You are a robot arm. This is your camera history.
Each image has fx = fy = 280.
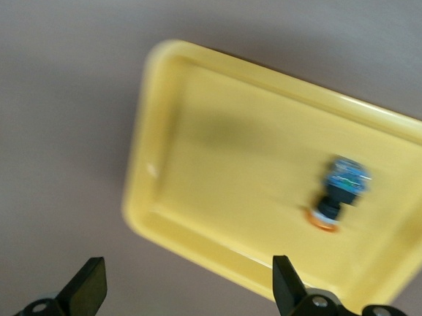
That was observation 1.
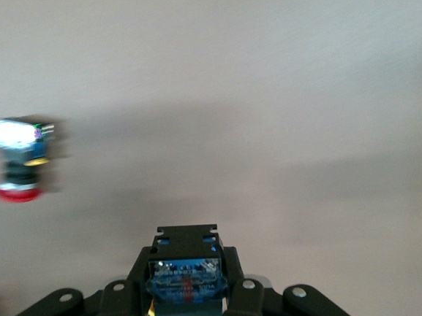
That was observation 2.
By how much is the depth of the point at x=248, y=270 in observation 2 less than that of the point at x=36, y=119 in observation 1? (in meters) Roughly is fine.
0.13 m
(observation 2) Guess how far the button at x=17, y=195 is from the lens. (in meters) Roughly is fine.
around 0.27 m
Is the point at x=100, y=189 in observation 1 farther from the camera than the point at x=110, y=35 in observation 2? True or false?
true
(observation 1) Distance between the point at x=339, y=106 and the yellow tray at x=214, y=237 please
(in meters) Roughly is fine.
around 0.23 m
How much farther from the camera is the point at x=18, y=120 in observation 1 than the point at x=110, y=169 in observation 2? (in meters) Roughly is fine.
0.16 m
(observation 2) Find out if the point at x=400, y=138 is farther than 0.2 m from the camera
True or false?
true
